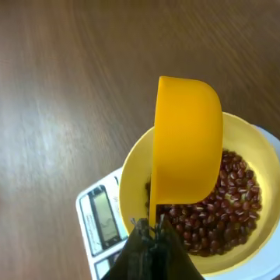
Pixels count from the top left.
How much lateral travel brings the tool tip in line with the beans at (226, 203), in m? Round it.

0.06 m right

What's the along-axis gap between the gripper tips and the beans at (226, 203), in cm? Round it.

9 cm

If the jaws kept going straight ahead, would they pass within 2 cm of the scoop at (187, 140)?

no

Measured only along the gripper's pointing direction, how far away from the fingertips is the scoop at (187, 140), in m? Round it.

0.02 m

